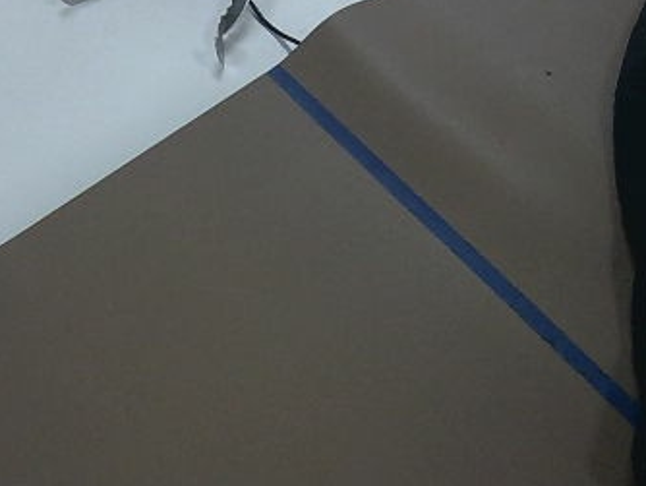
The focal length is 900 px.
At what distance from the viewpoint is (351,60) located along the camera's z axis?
1.788 feet

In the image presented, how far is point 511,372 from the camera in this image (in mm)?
446

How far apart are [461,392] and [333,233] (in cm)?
11.0

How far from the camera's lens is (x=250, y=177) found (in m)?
0.512

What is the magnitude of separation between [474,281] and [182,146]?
7.37 inches

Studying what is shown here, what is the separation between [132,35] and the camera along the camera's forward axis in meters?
0.711

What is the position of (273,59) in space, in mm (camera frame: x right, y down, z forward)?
(-38, -142, 687)

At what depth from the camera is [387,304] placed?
0.469m

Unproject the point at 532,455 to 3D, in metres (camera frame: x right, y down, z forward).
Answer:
(0.098, 0.099, 0.426)

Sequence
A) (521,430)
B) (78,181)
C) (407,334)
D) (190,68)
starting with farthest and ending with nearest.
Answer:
(190,68)
(78,181)
(407,334)
(521,430)

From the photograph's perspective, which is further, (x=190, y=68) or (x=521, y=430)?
(x=190, y=68)

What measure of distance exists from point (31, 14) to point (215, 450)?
450mm

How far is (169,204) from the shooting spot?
1.667ft

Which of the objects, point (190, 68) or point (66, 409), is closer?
point (66, 409)

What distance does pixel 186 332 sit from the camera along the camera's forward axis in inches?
18.51

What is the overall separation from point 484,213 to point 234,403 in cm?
16.7

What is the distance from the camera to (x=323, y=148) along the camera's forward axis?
51.8 centimetres

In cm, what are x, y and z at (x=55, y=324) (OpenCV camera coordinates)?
(-14.2, 4.3, 47.8)

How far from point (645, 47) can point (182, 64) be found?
1.121 feet

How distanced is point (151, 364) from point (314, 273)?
9.6cm

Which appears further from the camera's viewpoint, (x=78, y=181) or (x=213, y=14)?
(x=213, y=14)

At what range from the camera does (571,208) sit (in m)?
0.489

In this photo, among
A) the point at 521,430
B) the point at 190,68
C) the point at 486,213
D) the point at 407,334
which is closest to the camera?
the point at 521,430
